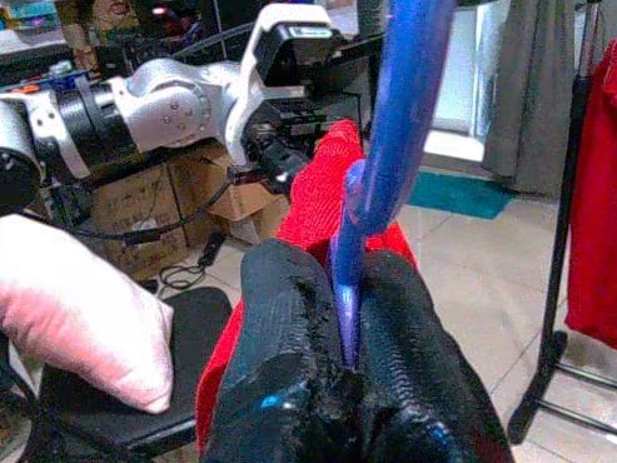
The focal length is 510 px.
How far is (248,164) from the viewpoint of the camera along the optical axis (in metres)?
0.37

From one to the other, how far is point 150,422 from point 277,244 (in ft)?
2.68

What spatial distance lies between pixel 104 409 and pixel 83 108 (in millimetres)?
630

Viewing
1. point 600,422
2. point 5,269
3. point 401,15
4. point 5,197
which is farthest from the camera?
point 600,422

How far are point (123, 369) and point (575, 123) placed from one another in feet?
2.93

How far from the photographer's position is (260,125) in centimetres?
36.9

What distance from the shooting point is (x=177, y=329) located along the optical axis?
0.93 metres

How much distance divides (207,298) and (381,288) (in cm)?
95.6

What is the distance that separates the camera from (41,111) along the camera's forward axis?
35.3cm

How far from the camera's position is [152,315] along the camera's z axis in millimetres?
856

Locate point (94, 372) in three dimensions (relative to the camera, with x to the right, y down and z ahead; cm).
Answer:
(-34.0, 22.4, 78.1)

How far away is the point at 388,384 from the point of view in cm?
6.1

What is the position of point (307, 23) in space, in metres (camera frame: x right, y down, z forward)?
(-0.001, -0.145, 0.349)

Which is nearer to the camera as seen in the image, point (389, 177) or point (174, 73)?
point (389, 177)

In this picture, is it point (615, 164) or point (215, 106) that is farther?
point (615, 164)

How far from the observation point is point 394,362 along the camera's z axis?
6.3 cm

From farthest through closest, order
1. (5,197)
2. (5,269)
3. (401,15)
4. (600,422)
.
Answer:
1. (600,422)
2. (5,269)
3. (5,197)
4. (401,15)

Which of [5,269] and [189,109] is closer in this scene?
[189,109]

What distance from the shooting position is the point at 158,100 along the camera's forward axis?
1.204ft

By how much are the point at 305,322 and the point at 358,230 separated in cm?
1.4

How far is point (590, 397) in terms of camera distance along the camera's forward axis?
110.4 cm

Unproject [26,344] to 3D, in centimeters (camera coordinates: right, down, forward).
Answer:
(-43.9, 17.7, 76.4)

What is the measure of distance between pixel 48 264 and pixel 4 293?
76 mm
